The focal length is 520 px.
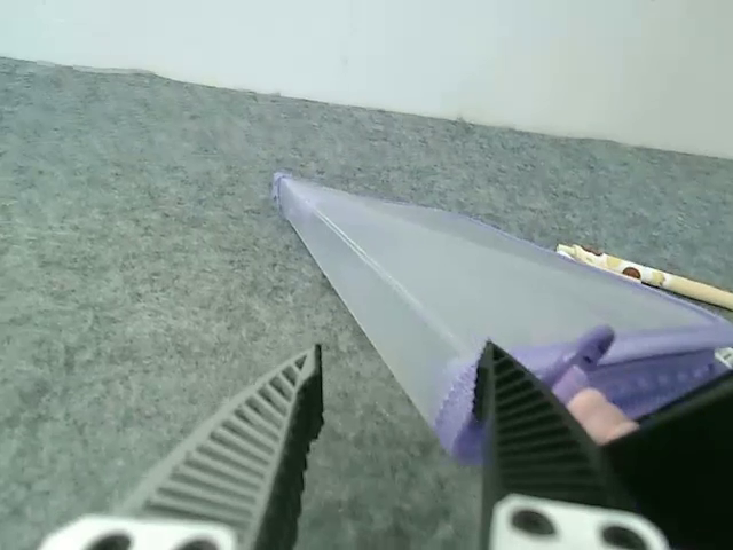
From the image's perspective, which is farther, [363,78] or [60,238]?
[363,78]

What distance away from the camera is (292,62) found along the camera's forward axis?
42.3 centimetres

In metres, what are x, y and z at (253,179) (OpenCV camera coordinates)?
(-0.076, -0.066, 0.354)

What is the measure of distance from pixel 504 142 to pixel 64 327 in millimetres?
368

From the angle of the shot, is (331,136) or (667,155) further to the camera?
(667,155)

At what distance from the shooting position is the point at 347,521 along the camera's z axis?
209mm

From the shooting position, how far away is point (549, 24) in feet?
1.39

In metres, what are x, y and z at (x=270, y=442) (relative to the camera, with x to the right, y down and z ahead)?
(-0.017, 0.031, 0.095)

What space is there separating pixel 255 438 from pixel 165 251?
22.0 centimetres

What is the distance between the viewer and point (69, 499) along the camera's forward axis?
194 millimetres

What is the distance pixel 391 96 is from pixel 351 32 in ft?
0.21

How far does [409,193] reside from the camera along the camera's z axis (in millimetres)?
378

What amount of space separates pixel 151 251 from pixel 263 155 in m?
0.12

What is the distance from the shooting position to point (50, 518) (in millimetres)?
189

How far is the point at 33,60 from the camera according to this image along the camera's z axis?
1.315 ft

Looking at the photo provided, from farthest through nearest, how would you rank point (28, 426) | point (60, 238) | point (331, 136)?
point (331, 136) > point (60, 238) > point (28, 426)

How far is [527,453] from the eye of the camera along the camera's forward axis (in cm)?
9.0
